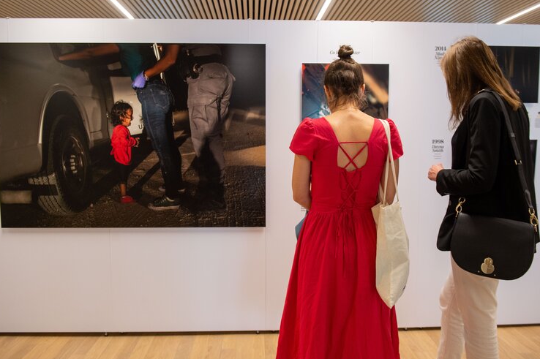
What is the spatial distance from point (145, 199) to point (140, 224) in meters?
0.20

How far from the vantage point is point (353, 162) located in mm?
1507

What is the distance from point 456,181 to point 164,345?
2.22 metres

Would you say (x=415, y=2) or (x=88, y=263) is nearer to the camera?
(x=88, y=263)

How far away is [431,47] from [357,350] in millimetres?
2203

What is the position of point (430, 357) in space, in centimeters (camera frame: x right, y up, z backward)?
(109, -121, -239)

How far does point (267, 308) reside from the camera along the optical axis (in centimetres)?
271

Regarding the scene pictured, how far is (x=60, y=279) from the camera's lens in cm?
267

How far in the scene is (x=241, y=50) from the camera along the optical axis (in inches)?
98.5

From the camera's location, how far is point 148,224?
2619mm

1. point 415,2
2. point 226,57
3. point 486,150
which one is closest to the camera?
point 486,150

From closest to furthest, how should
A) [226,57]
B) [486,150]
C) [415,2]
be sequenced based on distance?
[486,150] → [226,57] → [415,2]

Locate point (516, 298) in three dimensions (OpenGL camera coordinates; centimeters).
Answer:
(197, -95, -280)

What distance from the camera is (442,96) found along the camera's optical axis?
2655 mm

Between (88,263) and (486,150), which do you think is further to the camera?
(88,263)

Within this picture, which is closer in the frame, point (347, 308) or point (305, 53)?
point (347, 308)

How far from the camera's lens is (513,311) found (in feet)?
9.20

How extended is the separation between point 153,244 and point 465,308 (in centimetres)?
207

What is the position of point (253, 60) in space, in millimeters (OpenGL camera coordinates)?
(-118, 855, -2510)

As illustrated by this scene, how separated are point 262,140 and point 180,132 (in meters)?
0.60

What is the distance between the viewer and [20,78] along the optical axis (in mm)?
2506

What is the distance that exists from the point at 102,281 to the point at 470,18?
21.3 ft

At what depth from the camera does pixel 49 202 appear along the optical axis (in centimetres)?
258
